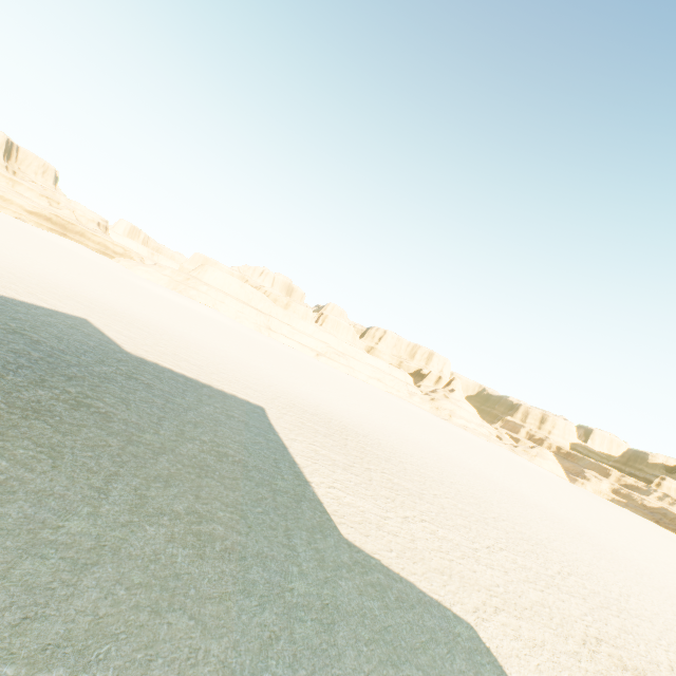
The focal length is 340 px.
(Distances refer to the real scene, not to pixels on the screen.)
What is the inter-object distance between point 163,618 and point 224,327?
51339 mm

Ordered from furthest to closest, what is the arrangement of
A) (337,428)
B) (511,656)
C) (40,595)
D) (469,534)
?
(337,428) → (469,534) → (511,656) → (40,595)

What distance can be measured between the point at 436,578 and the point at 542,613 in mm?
3621

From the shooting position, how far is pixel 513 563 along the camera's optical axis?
12.0m

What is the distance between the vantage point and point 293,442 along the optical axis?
13672 millimetres

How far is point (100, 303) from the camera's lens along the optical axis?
77.2 ft

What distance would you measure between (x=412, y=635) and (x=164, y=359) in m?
15.2

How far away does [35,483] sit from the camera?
5.43 m

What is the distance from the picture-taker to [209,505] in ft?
23.0

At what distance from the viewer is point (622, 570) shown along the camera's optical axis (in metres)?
18.8

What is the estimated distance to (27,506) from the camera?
16.3 ft

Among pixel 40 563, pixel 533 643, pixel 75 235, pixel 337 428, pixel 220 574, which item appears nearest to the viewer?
pixel 40 563

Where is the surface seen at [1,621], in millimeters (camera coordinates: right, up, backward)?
(-3460, -2917, -3477)

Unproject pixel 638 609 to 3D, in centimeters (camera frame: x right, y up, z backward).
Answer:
(1198, -1084, -1348)

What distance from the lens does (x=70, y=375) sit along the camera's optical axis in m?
9.95

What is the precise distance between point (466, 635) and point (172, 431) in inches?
332

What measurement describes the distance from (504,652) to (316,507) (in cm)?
491

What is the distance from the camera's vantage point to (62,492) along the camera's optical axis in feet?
18.1

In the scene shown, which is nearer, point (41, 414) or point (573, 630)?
point (41, 414)

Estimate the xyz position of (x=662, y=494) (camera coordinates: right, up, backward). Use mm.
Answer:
(74773, -36110, -77812)

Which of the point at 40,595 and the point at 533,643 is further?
the point at 533,643

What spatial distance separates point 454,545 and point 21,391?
508 inches

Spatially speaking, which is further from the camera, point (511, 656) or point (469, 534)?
point (469, 534)
